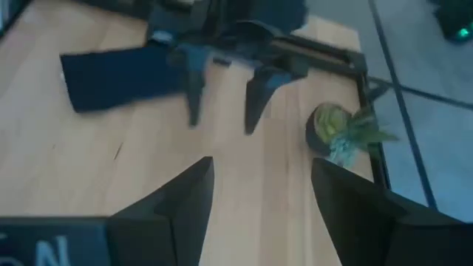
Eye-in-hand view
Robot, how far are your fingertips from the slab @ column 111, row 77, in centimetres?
The slab @ column 111, row 77 is 37.2 cm away.
